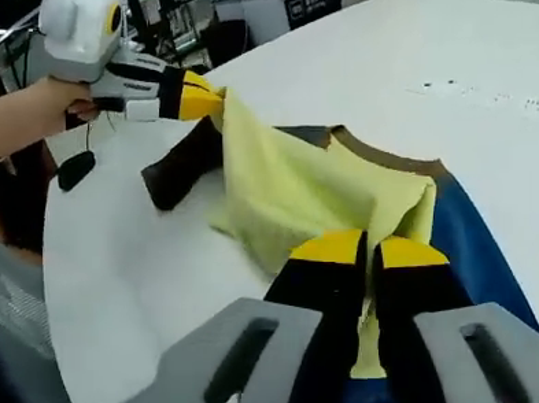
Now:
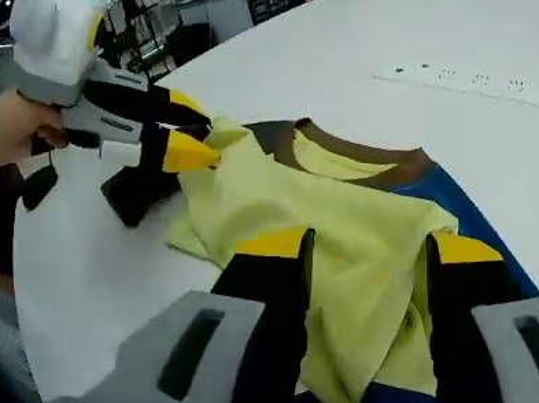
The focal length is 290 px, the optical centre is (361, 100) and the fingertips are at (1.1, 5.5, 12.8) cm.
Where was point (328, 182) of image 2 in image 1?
[356, 185]
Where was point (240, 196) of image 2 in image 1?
[276, 193]
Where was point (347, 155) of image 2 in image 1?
[374, 161]
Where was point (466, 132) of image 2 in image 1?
[482, 147]
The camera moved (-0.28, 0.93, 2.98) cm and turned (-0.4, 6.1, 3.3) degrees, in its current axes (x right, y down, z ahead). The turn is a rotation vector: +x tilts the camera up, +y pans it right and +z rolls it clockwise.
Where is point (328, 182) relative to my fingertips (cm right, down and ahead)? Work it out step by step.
Same point in image 1: (356, 185)
Lens distortion: small
Without the rotation = (356, 185) rotated by (0.4, -6.1, -3.3) degrees = (330, 184)
Disparity in x = 330 − 328 = 2 px, too small to triangulate
Estimated depth ≈ 17.8 cm
Right of the camera ≈ -2.1 cm
Down from the camera ≈ 5.2 cm
Offset = (right, down, depth) − fingertips = (-2.1, 5.2, 17.8) − (1.1, 5.5, 12.8) = (-3.2, -0.3, 5.0) cm
Between the fingers? no
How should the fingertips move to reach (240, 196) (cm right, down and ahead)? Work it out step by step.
Same point in image 1: (276, 193)
Lens distortion: too large to triangulate
Estimated depth ≈ 16.6 cm
Right of the camera ≈ -7.7 cm
Down from the camera ≈ 6.1 cm
Offset = (right, down, depth) − fingertips = (-7.7, 6.1, 16.6) − (1.1, 5.5, 12.8) = (-8.8, 0.6, 3.8) cm
Between the fingers? no
